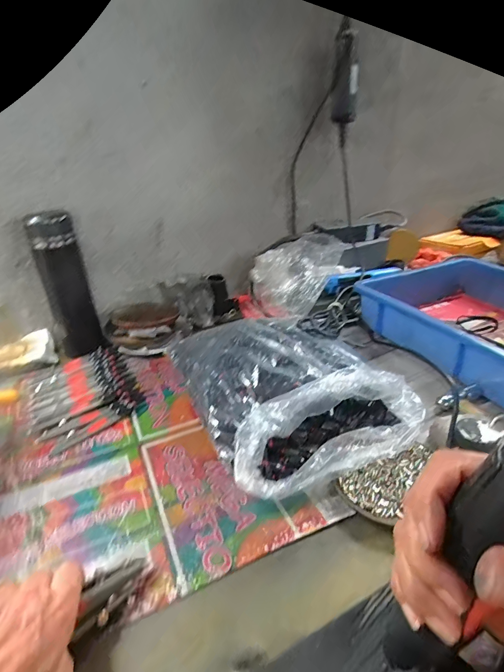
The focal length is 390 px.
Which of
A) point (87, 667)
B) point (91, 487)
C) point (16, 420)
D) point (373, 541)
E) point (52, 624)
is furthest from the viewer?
point (16, 420)

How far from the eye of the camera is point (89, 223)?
2.116ft

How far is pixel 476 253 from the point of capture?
0.980 meters

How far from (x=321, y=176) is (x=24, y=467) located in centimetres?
78.0

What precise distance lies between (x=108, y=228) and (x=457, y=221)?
860 mm

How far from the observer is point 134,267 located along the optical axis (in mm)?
696

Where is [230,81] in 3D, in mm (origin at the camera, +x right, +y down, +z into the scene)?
(-38, -443, 670)

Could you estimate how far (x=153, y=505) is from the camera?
1.247 feet

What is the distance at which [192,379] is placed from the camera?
49.7 cm

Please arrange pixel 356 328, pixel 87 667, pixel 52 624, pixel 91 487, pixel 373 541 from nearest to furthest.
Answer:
1. pixel 52 624
2. pixel 87 667
3. pixel 373 541
4. pixel 91 487
5. pixel 356 328

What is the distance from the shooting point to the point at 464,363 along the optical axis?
0.509 meters

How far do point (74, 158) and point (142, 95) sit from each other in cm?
14.1

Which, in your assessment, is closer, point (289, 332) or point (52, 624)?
point (52, 624)

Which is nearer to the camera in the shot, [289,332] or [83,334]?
[289,332]

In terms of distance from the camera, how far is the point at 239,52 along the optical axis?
65.0 cm

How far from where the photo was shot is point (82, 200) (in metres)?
0.626

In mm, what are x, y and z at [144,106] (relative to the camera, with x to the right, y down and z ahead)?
(-162, -347, 582)

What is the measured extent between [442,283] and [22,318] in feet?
2.532

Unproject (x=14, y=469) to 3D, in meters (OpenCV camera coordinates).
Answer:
(-0.264, 0.148, 0.430)

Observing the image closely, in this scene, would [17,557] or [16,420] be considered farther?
[16,420]

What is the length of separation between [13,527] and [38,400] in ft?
0.641

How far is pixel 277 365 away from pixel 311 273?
274 mm

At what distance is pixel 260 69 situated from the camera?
65.3 cm
